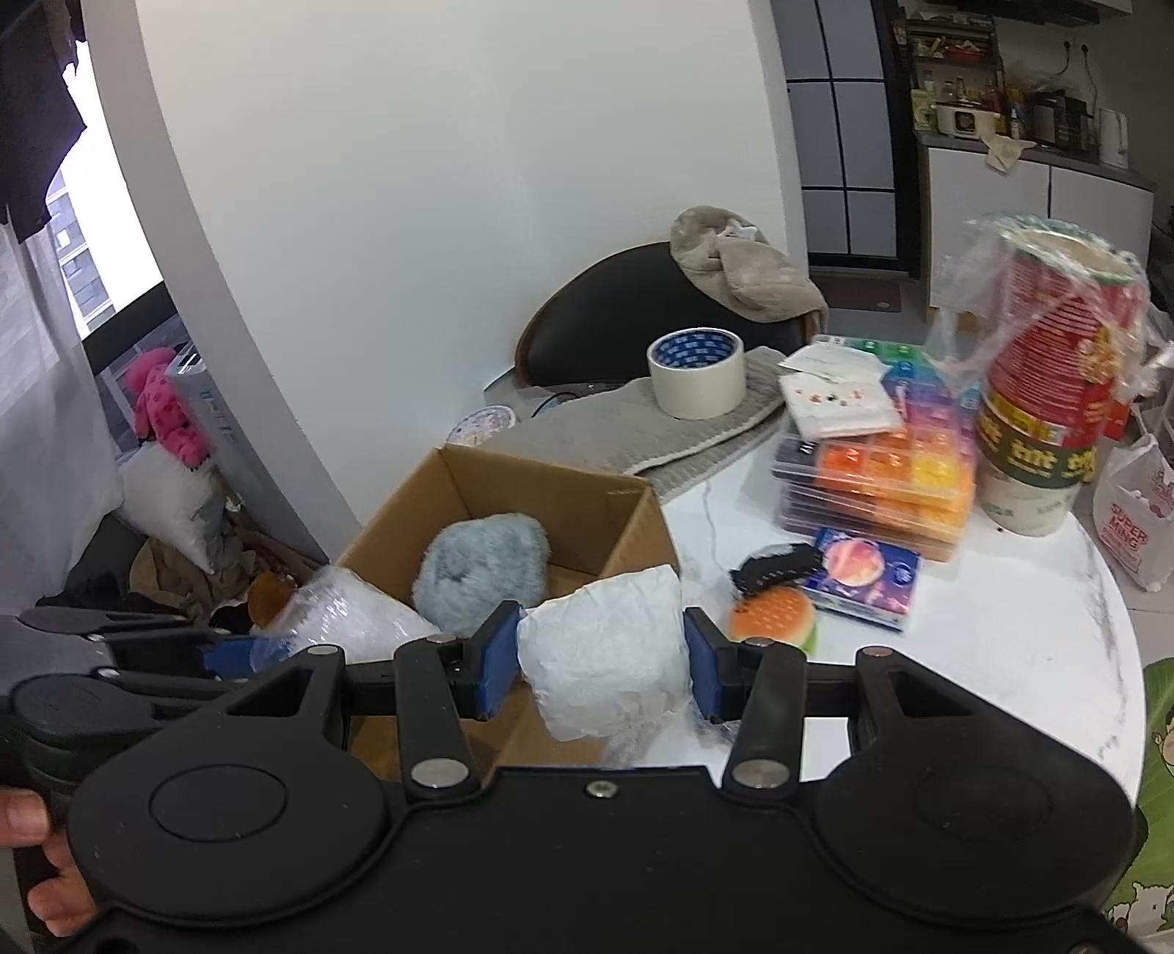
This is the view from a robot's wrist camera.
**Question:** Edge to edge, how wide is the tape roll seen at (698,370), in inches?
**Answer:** 3.3

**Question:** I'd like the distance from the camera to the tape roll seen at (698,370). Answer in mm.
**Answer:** 442

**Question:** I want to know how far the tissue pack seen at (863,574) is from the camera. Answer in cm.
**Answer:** 29.9

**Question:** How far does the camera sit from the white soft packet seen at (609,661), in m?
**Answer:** 0.121

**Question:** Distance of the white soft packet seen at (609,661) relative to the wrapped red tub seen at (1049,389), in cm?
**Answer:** 29.6

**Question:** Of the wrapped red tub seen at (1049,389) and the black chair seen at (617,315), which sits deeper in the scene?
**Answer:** black chair

